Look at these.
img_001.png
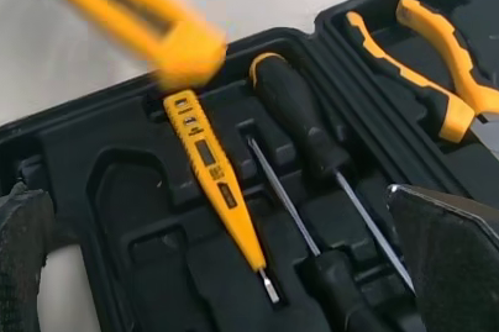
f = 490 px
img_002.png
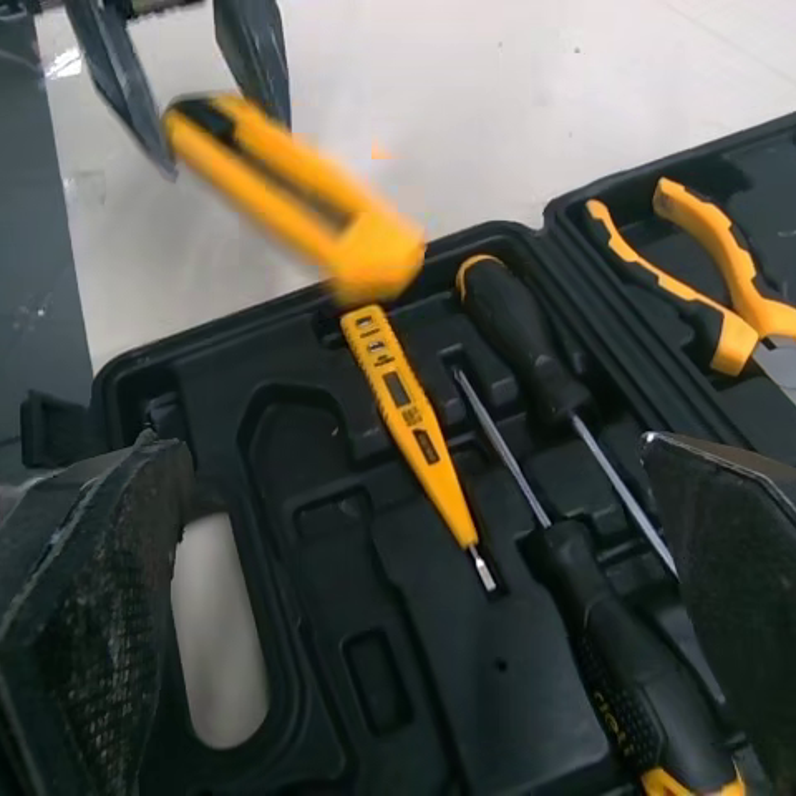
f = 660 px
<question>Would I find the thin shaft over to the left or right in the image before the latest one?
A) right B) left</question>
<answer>A)</answer>
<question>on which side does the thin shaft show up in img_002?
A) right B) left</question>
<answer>A)</answer>
